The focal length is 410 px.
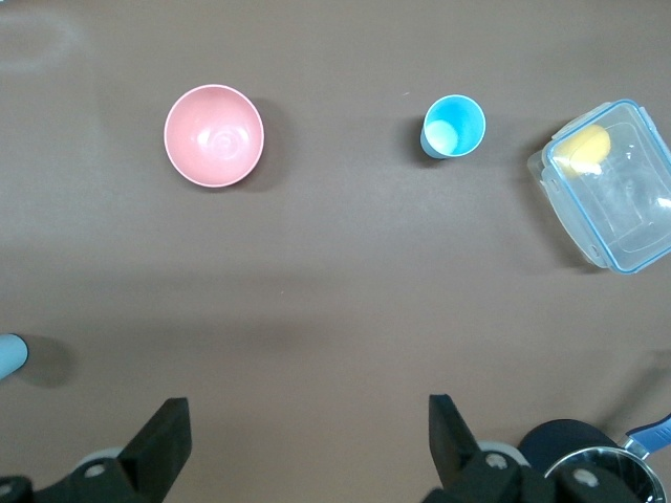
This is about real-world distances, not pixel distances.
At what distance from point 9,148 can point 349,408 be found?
0.637 meters

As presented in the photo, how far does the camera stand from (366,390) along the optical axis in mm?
611

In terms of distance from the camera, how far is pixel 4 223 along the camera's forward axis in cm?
60.3

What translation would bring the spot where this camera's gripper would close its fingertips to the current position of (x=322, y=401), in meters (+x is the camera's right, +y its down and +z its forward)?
(-0.013, 0.166, 0.450)

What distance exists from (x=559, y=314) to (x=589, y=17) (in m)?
0.426

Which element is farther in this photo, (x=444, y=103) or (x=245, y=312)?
(x=245, y=312)

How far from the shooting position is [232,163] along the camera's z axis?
1.902 ft

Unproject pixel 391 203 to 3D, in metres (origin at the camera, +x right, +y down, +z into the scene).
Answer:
(0.078, -0.072, 0.590)

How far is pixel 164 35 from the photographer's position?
1.900 feet

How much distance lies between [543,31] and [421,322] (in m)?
0.449

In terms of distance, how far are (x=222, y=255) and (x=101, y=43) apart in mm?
352

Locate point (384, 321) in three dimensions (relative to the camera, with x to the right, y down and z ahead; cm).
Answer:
(6.9, 10.1, 60.3)

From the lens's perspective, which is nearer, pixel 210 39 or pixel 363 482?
pixel 210 39

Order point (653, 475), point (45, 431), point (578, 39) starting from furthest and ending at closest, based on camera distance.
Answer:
point (45, 431), point (578, 39), point (653, 475)

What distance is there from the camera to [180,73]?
1.911 ft

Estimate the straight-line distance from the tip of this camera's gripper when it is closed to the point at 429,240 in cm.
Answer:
45.9

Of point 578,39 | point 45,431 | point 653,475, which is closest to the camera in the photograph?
point 653,475

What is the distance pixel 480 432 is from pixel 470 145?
1.395ft

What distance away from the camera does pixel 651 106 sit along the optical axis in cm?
57.3

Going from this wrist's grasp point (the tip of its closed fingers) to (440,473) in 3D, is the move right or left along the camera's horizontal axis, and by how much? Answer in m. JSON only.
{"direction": "right", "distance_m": 0.044}

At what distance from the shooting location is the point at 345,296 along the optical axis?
0.601 meters

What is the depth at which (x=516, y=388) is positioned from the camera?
1.991 feet

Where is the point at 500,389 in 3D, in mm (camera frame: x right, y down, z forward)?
(245, 205, 607)

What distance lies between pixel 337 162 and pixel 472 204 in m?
0.205

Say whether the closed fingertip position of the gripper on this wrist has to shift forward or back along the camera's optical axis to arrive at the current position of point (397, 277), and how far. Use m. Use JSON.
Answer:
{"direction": "forward", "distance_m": 0.434}

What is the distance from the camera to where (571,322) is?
59.8 centimetres
